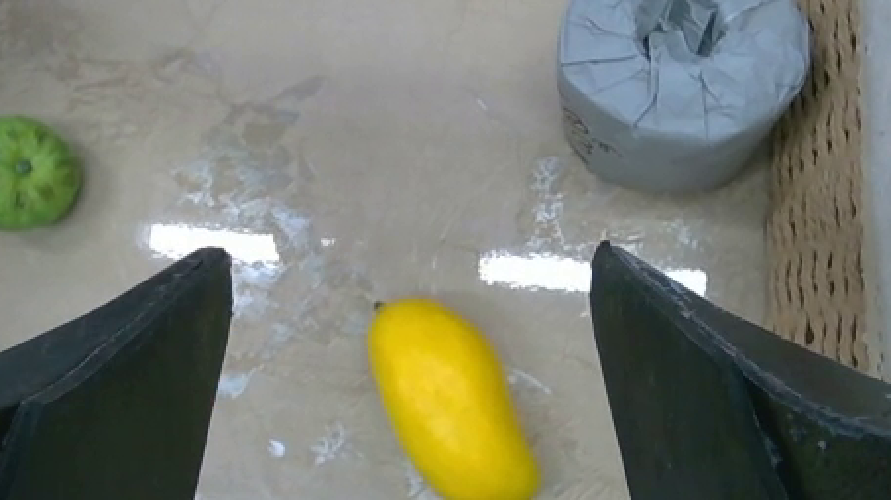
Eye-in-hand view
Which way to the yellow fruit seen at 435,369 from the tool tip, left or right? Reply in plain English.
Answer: The yellow fruit seen at 435,369? right.
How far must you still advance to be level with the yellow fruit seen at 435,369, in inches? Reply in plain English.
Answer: Around 3.5 inches to go.
